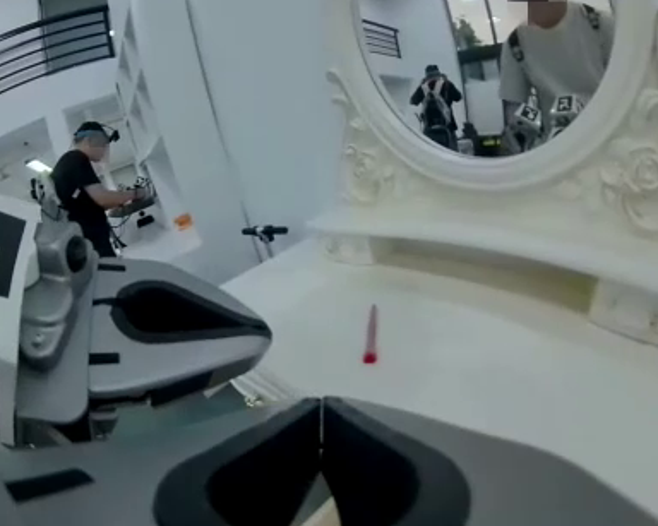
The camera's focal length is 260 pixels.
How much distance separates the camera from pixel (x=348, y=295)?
47 cm

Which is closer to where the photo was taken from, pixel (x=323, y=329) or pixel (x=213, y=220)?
pixel (x=323, y=329)

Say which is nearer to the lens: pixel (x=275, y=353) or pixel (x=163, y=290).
pixel (x=163, y=290)

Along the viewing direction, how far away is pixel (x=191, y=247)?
109 cm

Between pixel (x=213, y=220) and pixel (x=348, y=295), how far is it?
88 cm

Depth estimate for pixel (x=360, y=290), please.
47 cm

